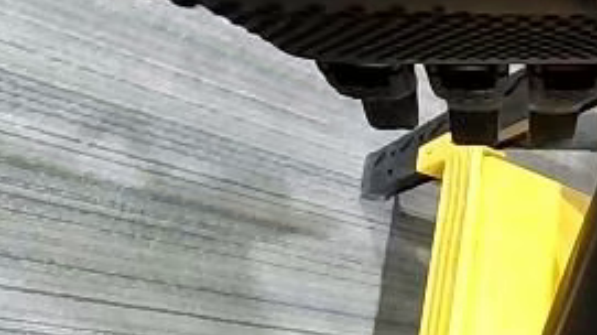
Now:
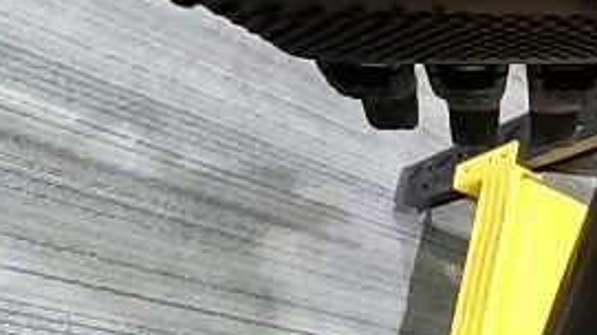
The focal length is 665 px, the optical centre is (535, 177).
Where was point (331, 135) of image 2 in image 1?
[291, 126]
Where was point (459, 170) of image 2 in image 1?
[421, 153]
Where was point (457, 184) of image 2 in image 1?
[420, 166]
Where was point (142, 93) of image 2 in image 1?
[90, 95]
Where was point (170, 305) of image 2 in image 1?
[136, 308]
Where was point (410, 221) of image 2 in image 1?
[378, 208]
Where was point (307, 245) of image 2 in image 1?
[273, 239]
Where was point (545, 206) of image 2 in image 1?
[509, 183]
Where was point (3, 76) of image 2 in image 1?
out of view
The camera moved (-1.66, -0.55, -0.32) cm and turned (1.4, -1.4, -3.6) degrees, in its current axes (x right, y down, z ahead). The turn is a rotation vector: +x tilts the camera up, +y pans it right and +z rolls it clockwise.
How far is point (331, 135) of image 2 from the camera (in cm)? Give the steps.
In image 1: (291, 126)
Lens distortion: small
With the camera's turn undone = (291, 126) rotated by (-1.4, 1.4, 3.6) degrees = (313, 128)
Parallax in x = 313 - 331 = -18 px
Pixels from centre = 313 - 535 = -222 px
Depth = (focal length · move right - pixels from centre · move ahead) / parallax = (665 · (-1.66) - (-222) · (-0.32)) / (-18) = (-1103.9 - 71.04) / (-18) = -1174.94 / (-18) = 65.3 cm
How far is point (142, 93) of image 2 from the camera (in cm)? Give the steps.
In image 1: (90, 95)
Lens distortion: small
With the camera's turn undone = (90, 95) rotated by (-1.4, 1.4, 3.6) degrees = (120, 86)
Parallax in x = 120 - 142 = -22 px
Pixels from centre = 120 - 535 = -415 px
Depth = (focal length · move right - pixels from centre · move ahead) / parallax = (665 · (-1.66) - (-415) · (-0.32)) / (-22) = (-1103.9 - 132.8) / (-22) = -1236.7 / (-22) = 56.2 cm
